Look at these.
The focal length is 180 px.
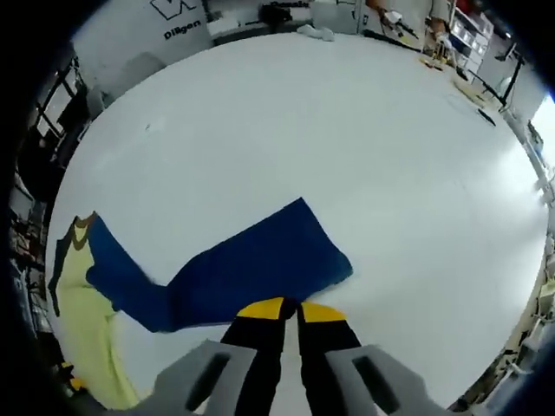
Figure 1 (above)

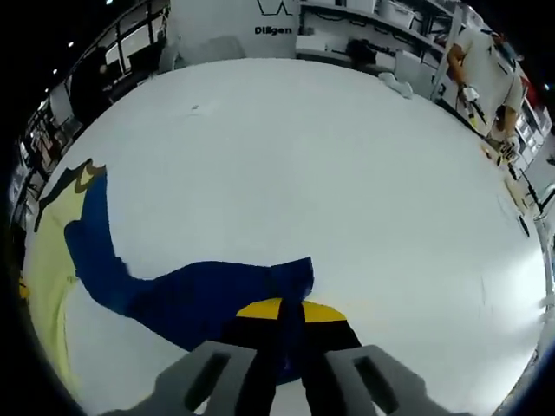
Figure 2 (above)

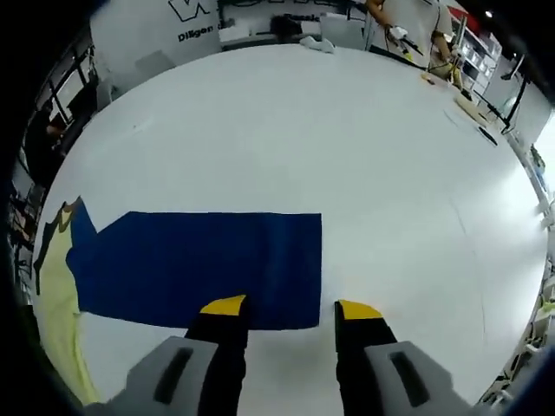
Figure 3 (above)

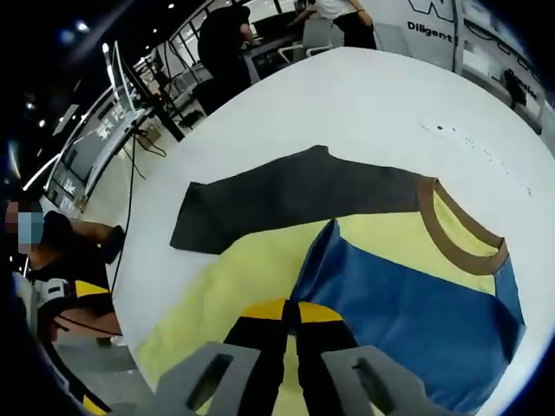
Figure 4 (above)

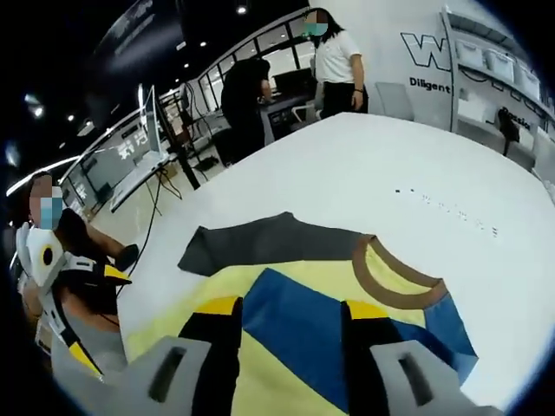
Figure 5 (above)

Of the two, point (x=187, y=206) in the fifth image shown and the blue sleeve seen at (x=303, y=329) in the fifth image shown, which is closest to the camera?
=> the blue sleeve seen at (x=303, y=329) in the fifth image shown
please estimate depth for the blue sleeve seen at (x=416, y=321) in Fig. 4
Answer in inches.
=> 3.9 inches
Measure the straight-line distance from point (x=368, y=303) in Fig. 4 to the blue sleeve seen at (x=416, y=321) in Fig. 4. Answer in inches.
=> 1.8 inches
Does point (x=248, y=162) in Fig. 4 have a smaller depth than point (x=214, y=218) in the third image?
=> no
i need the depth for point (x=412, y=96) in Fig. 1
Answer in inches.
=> 9.9 inches
